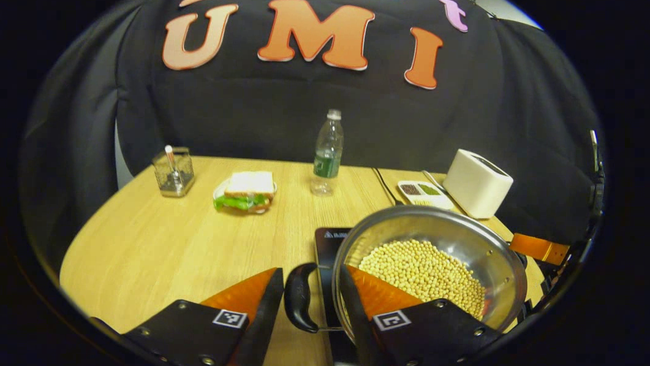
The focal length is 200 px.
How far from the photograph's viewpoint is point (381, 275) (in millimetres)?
205

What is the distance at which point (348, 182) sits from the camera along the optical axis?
0.58 meters

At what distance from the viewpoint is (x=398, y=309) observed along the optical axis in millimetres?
79

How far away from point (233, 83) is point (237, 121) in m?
0.15

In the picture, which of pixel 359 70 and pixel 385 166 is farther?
pixel 385 166

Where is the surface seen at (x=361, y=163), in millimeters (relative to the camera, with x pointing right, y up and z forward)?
(139, 82, 736)

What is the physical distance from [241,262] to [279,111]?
53.5cm

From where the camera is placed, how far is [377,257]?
0.23m

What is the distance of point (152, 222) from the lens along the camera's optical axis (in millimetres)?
282

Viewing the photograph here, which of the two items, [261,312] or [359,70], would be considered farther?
[359,70]

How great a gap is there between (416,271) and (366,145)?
55.7 centimetres

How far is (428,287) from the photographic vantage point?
18.8cm

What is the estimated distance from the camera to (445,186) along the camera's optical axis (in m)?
0.56

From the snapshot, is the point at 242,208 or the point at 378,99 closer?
the point at 242,208

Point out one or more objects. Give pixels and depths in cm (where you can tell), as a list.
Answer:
- sandwich [247, 192]: 38.3 cm
- white toaster [476, 183]: 41.2 cm
- glass holder [173, 171]
- wooden table [164, 246]: 24.7 cm
- water bottle [328, 154]
- black induction cooktop [326, 243]: 28.2 cm

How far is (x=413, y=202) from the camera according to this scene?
45.2cm

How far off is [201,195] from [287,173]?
264 millimetres

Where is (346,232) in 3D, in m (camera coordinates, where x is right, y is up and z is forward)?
(0.035, -0.091, 0.306)
